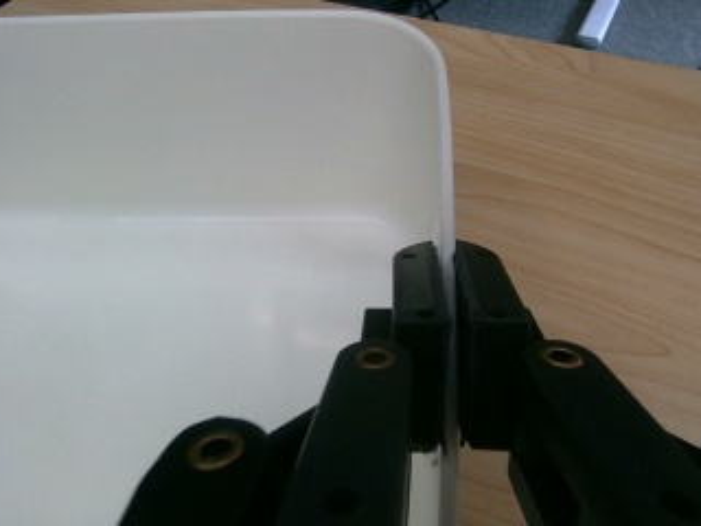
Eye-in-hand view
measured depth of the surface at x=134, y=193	0.232 m
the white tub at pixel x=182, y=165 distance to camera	0.217 m
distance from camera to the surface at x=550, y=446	0.060 m
